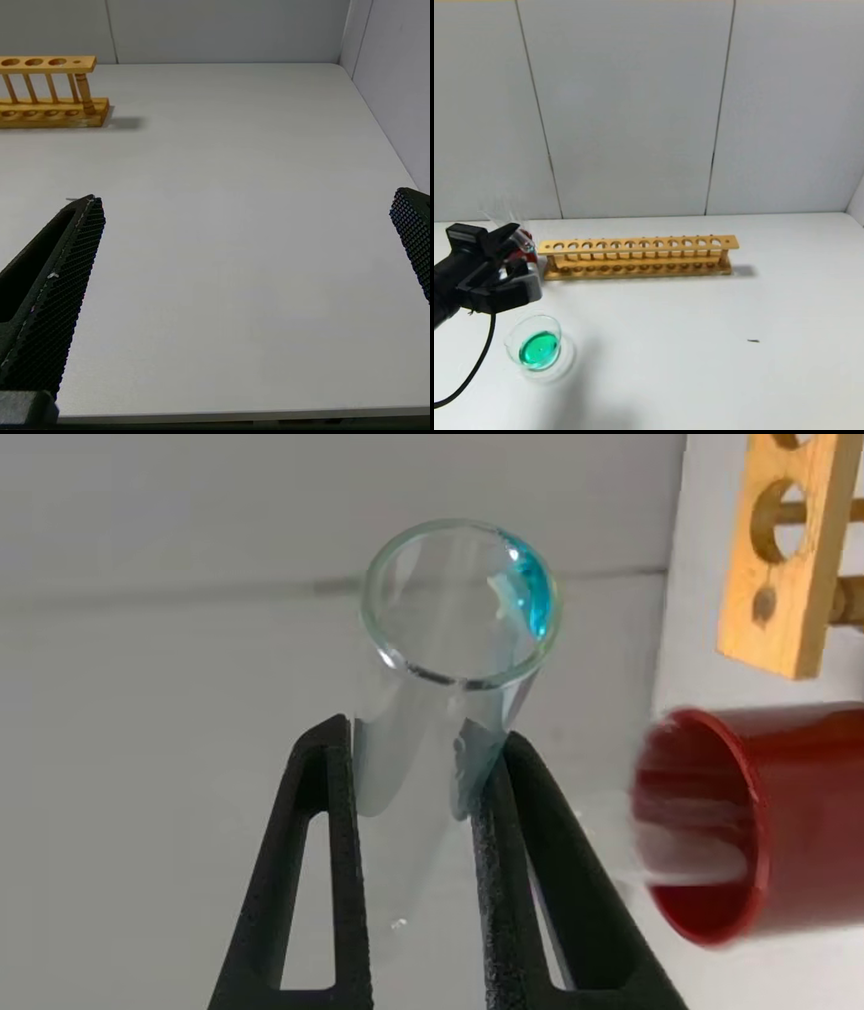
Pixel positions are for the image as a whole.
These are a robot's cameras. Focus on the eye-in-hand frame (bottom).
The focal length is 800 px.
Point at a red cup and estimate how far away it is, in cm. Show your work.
Position in the image: (842, 815)
Opposite edges: (803, 706), (838, 924)
Size in the image = √((838 − 803)² + (924 − 706)²) = 221 px
True size ≈ 7.2 cm
Distance from the camera = focal length × true size ÷ size in the image = 800 × 7.2 ÷ 221 = 26.1 cm
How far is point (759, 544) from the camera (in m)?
0.230
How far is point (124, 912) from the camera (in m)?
0.471
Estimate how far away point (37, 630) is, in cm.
40.1
